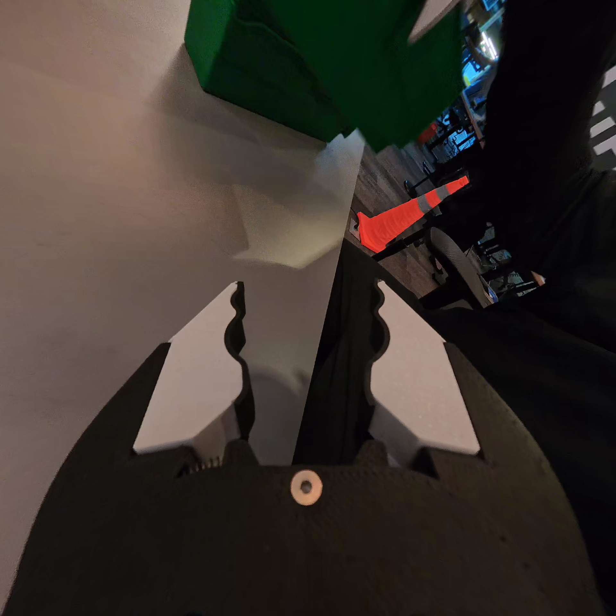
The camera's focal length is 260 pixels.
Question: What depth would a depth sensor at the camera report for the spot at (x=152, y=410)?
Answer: 6.7 cm

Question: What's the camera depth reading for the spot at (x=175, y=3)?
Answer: 35.9 cm

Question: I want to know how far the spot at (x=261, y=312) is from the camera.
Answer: 28.3 cm

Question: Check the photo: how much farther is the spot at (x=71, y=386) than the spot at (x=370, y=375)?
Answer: 9.0 cm

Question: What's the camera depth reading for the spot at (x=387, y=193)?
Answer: 258.0 cm

